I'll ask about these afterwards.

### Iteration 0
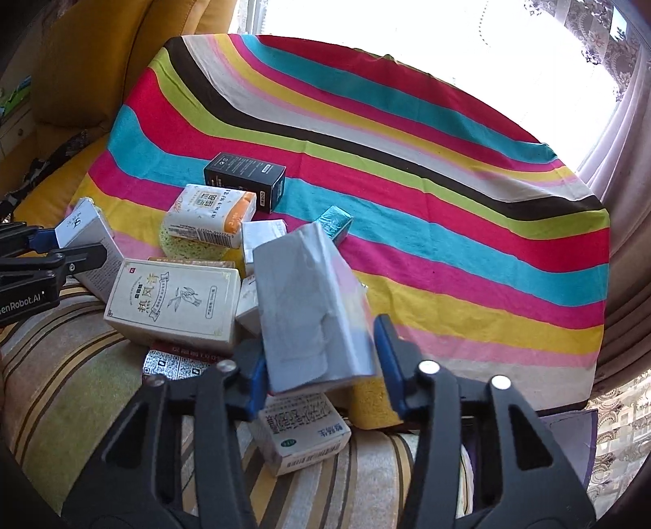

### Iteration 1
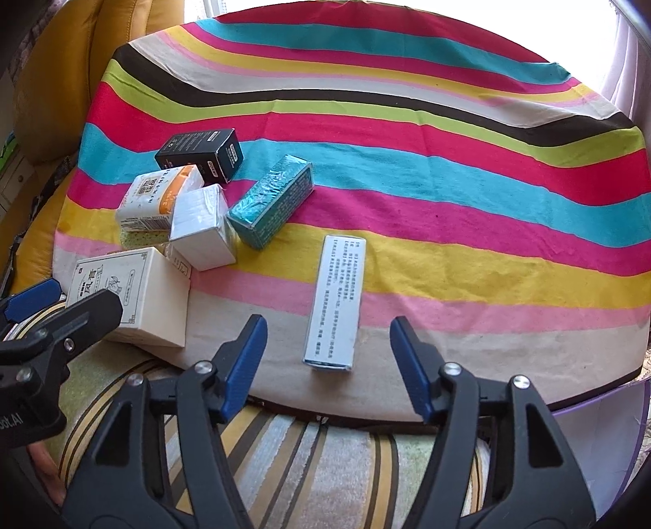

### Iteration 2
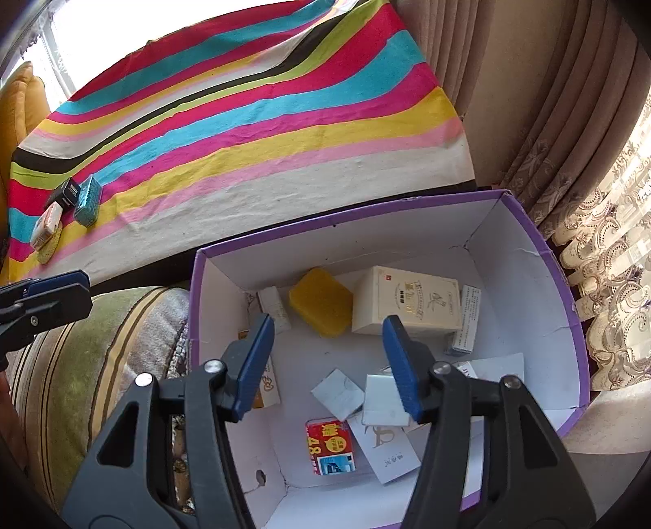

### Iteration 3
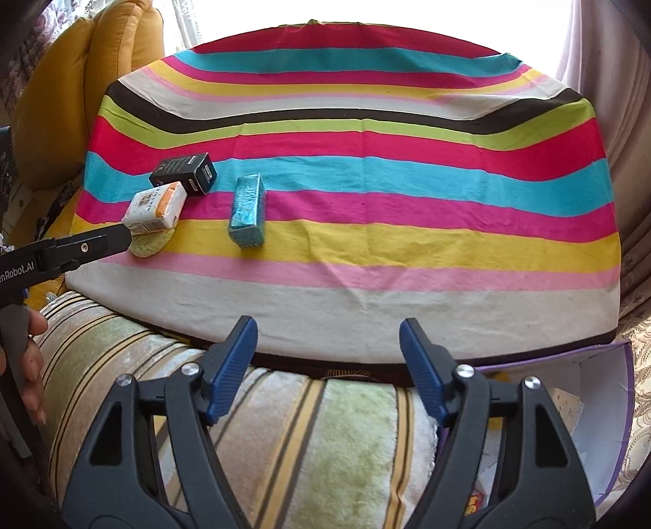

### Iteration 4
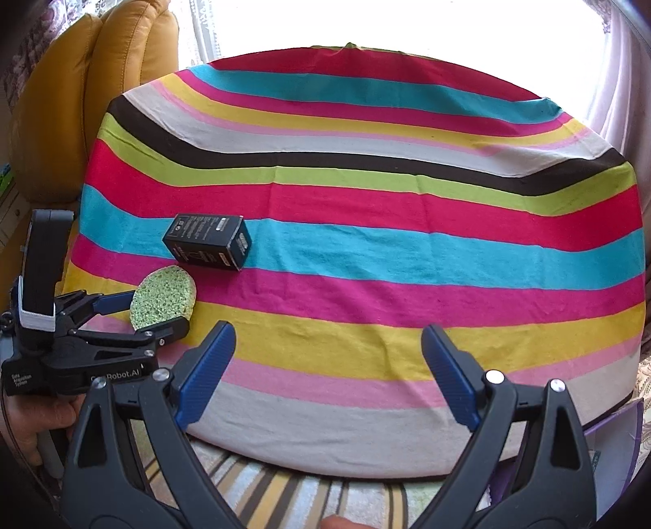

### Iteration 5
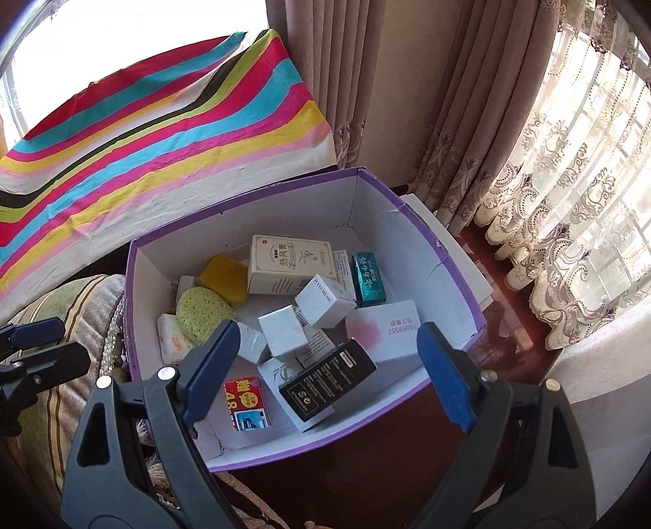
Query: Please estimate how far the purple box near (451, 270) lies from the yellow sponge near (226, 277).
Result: around 261 mm
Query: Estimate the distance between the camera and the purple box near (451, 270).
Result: around 232 mm
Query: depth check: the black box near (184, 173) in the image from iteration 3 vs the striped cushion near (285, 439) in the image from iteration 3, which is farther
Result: the black box
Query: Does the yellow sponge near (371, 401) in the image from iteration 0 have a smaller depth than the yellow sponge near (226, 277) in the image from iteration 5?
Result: yep
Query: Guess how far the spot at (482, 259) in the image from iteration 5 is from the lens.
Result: around 989 mm
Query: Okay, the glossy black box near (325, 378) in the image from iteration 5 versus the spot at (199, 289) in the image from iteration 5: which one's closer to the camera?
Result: the glossy black box near (325, 378) in the image from iteration 5
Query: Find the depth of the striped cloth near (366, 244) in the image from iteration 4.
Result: around 246 mm
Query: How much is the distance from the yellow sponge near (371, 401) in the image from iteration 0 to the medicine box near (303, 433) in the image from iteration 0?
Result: around 60 mm
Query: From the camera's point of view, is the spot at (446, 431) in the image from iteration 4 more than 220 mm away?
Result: nope
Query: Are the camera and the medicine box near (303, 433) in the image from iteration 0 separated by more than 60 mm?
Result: yep
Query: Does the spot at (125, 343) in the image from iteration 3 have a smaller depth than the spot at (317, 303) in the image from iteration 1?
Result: nope
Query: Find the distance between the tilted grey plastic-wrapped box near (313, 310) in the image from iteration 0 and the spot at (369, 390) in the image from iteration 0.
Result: around 94 mm
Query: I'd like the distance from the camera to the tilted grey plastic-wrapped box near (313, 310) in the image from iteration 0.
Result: around 90 mm
